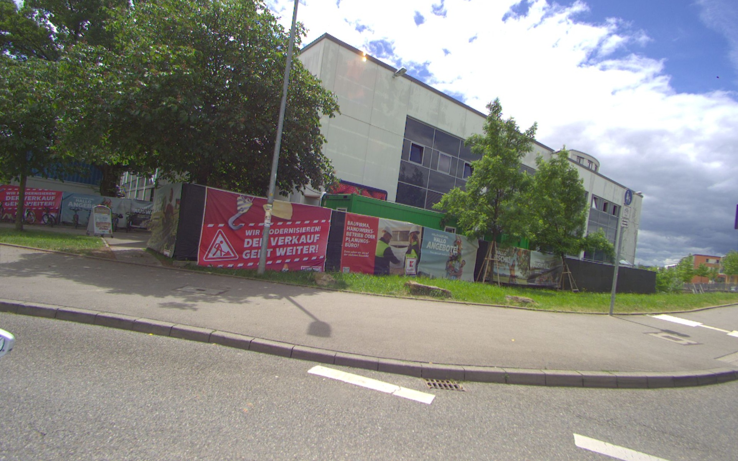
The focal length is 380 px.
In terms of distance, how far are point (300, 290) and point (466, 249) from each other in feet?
30.9

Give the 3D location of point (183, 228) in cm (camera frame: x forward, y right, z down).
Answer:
(940, -465, -29)

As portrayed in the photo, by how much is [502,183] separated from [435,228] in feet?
10.7

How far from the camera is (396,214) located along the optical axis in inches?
585

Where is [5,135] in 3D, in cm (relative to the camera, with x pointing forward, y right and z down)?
(1289, -1242, -344)

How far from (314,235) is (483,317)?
215 inches

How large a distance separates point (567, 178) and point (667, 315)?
10104 mm

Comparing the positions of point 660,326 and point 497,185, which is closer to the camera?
point 660,326

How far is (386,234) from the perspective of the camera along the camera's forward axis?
1279cm

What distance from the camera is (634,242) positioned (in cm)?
4301

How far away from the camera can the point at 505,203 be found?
16990 mm

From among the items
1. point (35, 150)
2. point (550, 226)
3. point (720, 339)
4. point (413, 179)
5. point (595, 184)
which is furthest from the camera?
point (595, 184)

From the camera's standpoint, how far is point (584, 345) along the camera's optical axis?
20.5 feet

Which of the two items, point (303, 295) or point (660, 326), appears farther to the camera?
point (660, 326)

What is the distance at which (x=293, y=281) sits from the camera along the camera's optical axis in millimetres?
9160

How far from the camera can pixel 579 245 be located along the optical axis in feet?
59.3

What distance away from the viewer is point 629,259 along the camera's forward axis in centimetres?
4244

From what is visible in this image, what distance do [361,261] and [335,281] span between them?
3049 millimetres

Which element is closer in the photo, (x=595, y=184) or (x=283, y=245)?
(x=283, y=245)

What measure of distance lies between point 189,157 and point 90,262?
340 centimetres

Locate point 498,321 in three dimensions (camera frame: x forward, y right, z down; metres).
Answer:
(7.40, 2.49, 1.52)

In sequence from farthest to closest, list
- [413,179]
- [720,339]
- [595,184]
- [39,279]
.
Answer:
[595,184]
[413,179]
[720,339]
[39,279]

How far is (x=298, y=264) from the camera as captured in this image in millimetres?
10920
